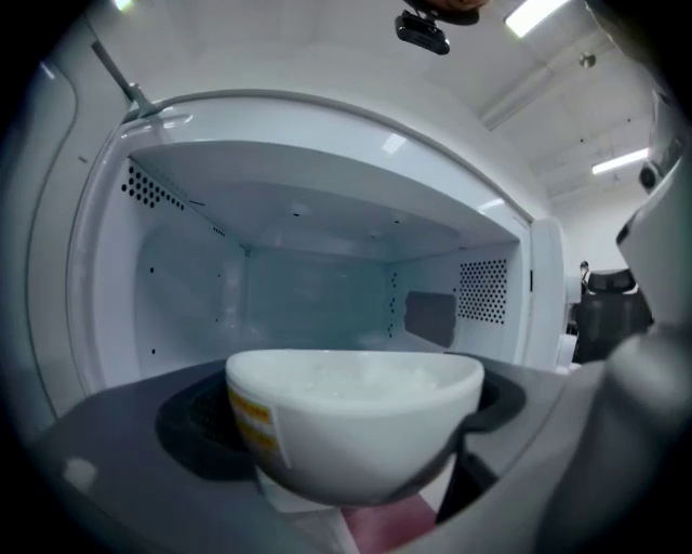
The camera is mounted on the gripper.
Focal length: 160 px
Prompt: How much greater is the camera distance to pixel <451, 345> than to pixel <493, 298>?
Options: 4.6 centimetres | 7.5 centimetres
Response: 4.6 centimetres

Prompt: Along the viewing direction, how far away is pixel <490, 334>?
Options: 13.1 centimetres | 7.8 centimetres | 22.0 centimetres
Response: 13.1 centimetres

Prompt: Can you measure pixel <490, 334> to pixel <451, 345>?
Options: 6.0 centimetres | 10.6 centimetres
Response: 6.0 centimetres

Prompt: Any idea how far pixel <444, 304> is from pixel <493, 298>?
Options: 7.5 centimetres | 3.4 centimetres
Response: 7.5 centimetres

